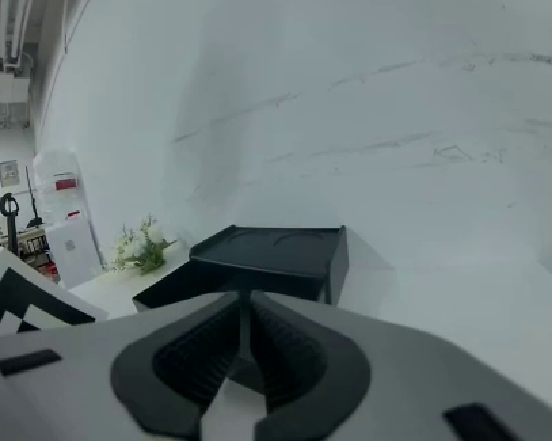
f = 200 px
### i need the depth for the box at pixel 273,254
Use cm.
30.6 cm

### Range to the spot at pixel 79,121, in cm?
73.3 cm

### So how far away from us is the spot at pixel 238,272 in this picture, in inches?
11.4 in

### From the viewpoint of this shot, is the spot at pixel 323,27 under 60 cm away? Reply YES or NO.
YES

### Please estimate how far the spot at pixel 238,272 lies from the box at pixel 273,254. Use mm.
58 mm

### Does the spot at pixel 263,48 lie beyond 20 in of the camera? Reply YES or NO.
NO

